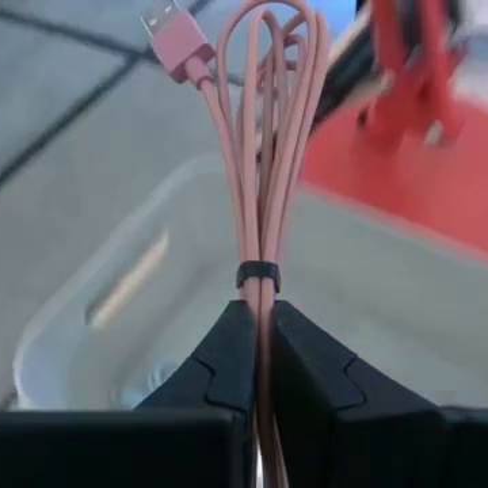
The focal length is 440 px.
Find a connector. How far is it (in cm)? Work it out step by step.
Location: (183, 49)
Opposite edges: (157, 55), (200, 29)
Span in pixels = sqrt((200 - 157)^2 + (55 - 29)^2) = 50 px
True span: about 1.4 cm
Distance = focal length * true span / span in pixels = 440 * 1.4 / 50 = 12.3 cm
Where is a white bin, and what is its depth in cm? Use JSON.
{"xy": [487, 340], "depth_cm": 20.1}
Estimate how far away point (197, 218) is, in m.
0.249
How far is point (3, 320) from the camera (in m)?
1.489
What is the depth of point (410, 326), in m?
0.228
